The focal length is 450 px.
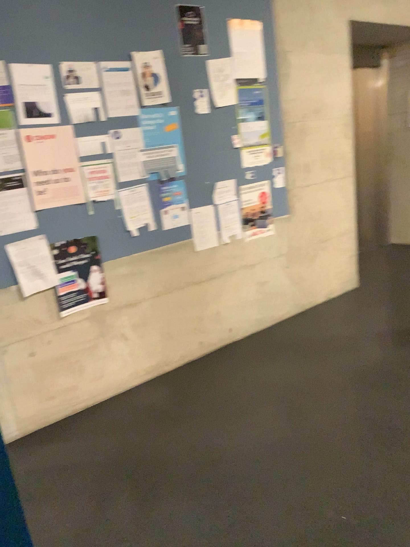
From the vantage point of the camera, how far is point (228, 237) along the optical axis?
324cm

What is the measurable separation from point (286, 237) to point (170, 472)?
2.05 m

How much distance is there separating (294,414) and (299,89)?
236cm

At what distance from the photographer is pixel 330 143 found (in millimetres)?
3732

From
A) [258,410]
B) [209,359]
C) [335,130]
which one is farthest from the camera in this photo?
[335,130]

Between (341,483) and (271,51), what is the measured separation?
2.75m

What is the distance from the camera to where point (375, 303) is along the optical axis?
12.6 ft

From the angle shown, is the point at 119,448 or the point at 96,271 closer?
the point at 119,448

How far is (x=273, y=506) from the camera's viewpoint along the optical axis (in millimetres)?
1849

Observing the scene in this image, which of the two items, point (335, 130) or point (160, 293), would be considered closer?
point (160, 293)

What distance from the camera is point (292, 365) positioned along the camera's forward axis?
2.98m

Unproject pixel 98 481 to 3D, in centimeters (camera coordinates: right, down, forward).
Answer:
(-49, 99, 212)

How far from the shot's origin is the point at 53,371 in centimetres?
262

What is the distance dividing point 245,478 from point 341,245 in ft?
8.26

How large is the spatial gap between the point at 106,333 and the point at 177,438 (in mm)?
789

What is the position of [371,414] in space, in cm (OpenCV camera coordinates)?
(87, 76, 236)

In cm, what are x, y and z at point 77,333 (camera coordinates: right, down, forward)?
(-75, 39, 268)

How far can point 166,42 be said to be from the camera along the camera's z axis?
2.75 metres

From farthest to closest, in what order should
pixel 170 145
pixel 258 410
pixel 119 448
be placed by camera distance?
pixel 170 145 → pixel 258 410 → pixel 119 448

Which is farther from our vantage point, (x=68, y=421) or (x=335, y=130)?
(x=335, y=130)

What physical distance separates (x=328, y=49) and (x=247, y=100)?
0.95 m

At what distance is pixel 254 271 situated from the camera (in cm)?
344

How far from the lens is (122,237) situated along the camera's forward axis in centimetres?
276
